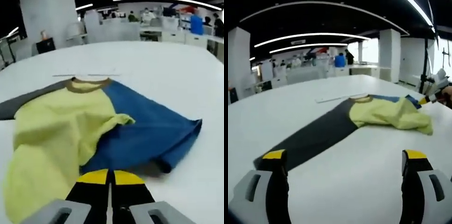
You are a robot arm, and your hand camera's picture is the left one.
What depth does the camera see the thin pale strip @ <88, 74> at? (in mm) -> approx. 405 mm
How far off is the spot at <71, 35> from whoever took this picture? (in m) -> approx. 2.286 m
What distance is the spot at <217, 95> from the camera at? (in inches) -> approx. 9.6 in
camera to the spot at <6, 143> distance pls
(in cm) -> approx. 20.7 cm
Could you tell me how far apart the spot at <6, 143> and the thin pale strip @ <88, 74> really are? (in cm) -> approx. 31.7 cm
